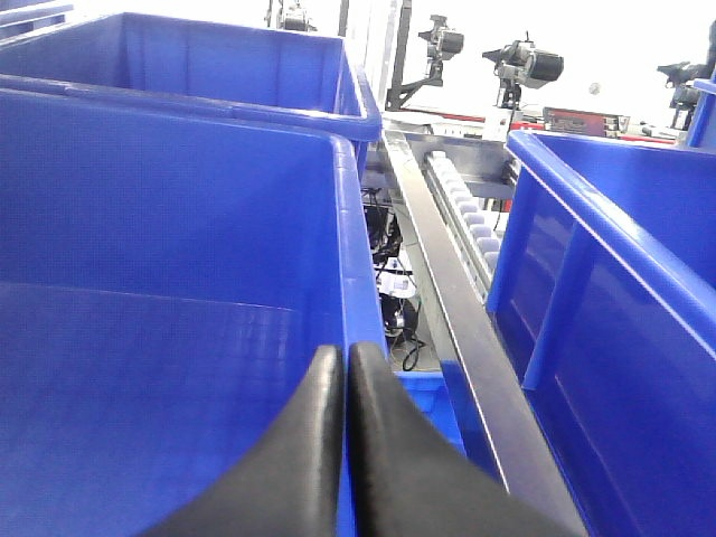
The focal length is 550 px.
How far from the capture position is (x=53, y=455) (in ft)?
1.044

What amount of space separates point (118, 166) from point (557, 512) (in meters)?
0.360

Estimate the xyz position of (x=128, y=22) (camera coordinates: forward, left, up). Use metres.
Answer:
(0.805, 0.313, 0.321)

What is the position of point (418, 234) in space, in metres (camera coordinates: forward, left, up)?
(0.578, -0.078, 0.011)

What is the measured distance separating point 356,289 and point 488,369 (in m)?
0.186

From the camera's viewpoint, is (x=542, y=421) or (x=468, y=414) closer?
(x=468, y=414)

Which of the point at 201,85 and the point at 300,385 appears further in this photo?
the point at 201,85

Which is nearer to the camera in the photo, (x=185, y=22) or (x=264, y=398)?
(x=264, y=398)

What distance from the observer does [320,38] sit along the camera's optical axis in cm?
85.2

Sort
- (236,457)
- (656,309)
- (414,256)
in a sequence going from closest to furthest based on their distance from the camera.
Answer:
1. (656,309)
2. (236,457)
3. (414,256)

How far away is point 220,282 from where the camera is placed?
45.8 centimetres

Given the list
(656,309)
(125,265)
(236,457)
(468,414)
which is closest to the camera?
(656,309)

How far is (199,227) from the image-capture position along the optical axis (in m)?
0.436

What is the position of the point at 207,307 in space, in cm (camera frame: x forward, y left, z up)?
(45.8, 11.4, -5.2)

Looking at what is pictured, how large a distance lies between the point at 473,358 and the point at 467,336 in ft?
0.090

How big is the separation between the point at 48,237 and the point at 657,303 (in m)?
0.420

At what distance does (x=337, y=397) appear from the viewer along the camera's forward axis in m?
0.095

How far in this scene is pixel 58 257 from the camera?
17.47 inches

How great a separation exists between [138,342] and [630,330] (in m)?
0.329

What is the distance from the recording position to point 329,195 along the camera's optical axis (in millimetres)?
376

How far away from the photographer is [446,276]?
0.497 metres

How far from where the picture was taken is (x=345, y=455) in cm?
10.4

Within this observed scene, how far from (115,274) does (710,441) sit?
0.410 m
